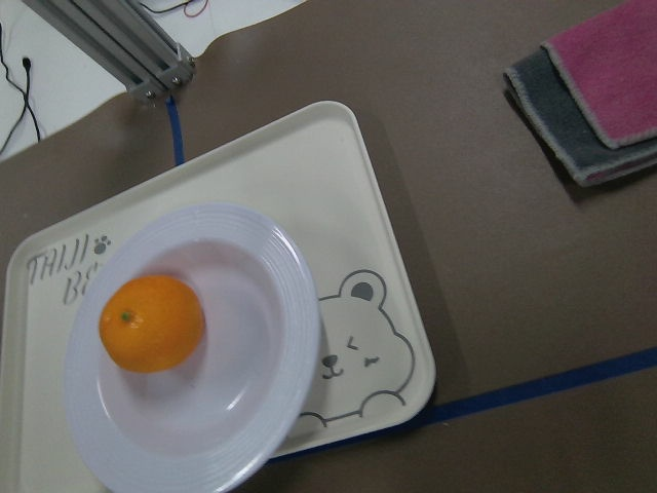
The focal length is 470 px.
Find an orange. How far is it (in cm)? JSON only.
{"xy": [151, 324], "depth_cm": 33.9}
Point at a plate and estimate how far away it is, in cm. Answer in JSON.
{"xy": [192, 426], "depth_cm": 35.0}
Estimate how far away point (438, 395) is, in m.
0.306
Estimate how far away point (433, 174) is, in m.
0.357
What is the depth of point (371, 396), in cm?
31.9
